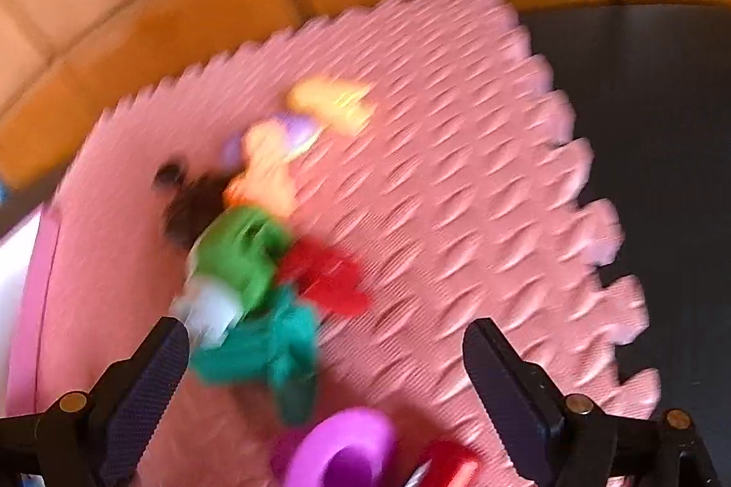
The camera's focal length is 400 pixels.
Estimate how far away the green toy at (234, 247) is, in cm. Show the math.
True size ≈ 3.9 cm
Edges: (206, 230), (274, 273)
Size in pixels = √((274 - 206)² + (273 - 230)²) = 80 px
Depth = focal length × true size / size in pixels = 400 × 3.9 / 80 = 19.5 cm
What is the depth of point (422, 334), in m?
0.174
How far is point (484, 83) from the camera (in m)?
0.256
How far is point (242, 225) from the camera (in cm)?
18.6
